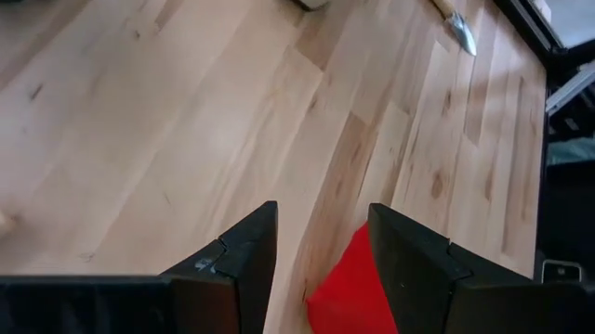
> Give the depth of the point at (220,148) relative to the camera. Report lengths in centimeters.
23.6 centimeters.
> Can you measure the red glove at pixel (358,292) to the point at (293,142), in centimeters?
Around 13.6 centimeters.
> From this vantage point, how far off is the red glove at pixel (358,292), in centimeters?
Somewhere near 22.8 centimeters.
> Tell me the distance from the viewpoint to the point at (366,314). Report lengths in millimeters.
Somewhere near 221 millimeters.
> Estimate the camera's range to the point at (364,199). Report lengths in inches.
12.0 inches.
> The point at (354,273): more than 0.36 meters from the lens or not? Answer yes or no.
No.
